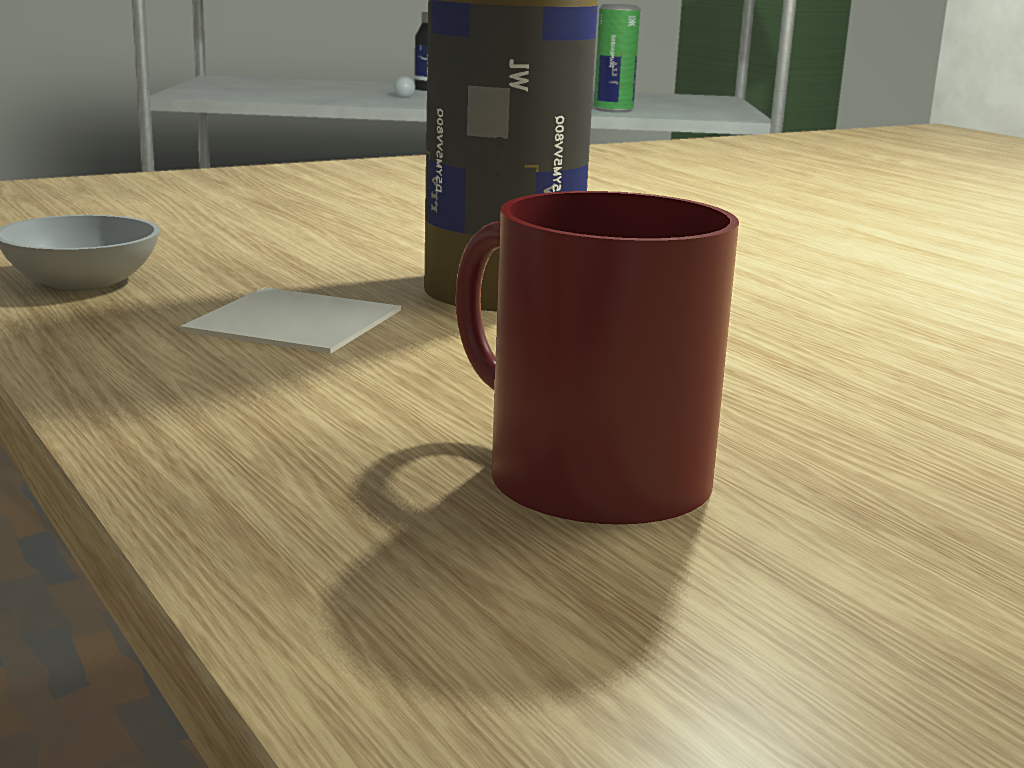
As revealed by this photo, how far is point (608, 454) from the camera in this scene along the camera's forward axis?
418mm

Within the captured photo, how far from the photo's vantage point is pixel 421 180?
3.330 feet

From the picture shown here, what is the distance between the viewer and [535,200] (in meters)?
0.456

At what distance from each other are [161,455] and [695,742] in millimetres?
243

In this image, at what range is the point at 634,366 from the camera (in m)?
0.408

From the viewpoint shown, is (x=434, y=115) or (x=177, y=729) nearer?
(x=434, y=115)

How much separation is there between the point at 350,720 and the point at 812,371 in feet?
1.122

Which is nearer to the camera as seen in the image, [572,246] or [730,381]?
[572,246]

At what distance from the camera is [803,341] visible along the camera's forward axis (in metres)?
0.635

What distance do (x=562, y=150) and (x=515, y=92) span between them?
0.131 ft

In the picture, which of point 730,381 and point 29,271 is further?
point 29,271

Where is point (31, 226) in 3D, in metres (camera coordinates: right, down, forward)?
(-0.267, -0.088, 0.701)

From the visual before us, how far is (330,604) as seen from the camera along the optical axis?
36.9 centimetres

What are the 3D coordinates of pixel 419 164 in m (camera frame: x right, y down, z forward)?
(-0.080, -0.189, 1.086)

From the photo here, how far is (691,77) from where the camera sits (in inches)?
81.91

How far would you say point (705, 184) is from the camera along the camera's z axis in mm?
1047

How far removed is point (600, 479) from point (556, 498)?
0.017m
